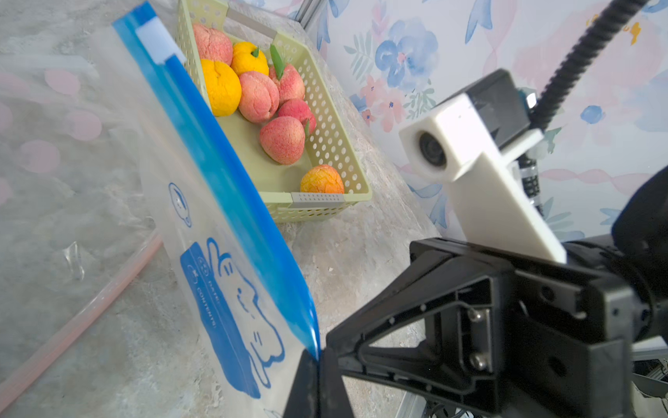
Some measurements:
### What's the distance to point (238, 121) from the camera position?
Close to 14.8 in.

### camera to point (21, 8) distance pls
Maybe 9.9 in.

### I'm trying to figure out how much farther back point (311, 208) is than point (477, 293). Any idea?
Estimated 8.3 in.

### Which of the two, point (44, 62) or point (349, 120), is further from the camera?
Point (349, 120), it's more distant.

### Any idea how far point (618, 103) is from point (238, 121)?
Roughly 24.9 in in a straight line.

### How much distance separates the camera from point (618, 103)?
Somewhere near 18.7 in.

